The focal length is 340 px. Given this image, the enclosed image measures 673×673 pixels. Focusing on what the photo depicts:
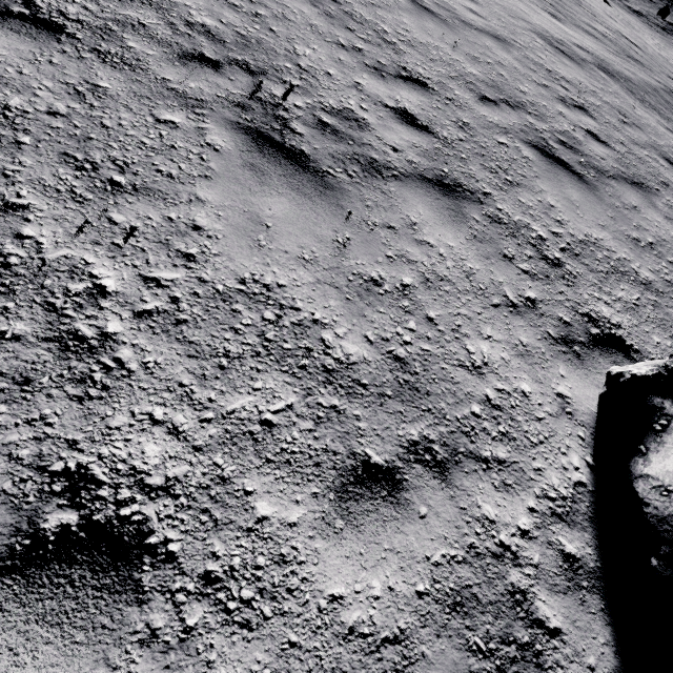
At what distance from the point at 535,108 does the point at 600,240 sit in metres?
2.95

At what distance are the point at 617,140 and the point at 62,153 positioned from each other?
27.5ft

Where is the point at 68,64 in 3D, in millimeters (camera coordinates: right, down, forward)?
(-2175, -2209, 2734)

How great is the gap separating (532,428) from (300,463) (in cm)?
171

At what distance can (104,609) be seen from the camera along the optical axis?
133 centimetres

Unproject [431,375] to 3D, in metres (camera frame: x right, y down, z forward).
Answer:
(0.67, 0.28, 2.38)

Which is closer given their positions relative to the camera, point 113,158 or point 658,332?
point 113,158

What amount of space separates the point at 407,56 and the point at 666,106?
388 inches

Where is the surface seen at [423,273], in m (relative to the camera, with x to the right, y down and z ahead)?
(0.74, -0.53, 2.86)

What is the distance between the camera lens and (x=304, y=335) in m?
2.23

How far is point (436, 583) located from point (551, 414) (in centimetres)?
152

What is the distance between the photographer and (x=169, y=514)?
1.54 meters

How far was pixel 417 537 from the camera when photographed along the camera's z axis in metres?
1.82

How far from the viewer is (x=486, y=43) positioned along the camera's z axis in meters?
6.36

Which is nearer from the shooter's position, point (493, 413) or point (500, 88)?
point (493, 413)

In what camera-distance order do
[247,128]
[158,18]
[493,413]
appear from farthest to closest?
[158,18], [247,128], [493,413]

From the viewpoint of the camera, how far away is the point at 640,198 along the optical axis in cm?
512

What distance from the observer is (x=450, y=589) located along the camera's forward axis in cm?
174

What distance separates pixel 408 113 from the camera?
4.13 meters

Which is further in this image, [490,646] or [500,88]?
[500,88]

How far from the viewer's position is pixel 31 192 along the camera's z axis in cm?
210

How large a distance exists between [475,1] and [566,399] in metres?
9.99

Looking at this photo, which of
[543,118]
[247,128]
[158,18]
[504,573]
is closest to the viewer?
[504,573]
